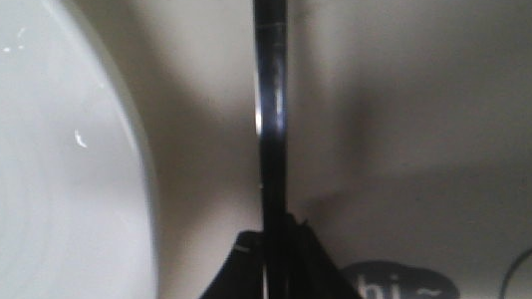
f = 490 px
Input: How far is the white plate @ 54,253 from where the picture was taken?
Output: The white plate @ 54,253 sits about 0.145 m away.
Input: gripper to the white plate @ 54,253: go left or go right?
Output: Left, as far as I can tell.
